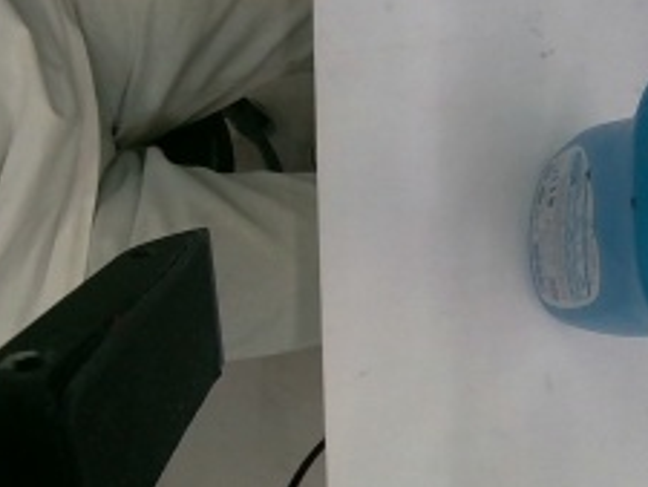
So how far away from us is the bottle at pixel (632, 223) in this picture?
approx. 158 mm
So how far away from us is the surface at (188, 191) in this picture?
approx. 481 mm
So how far away from us is the surface at (364, 286) in this picture?
approx. 321 mm
So how far away from us is the surface at (197, 79) in this picture?
approx. 518 mm
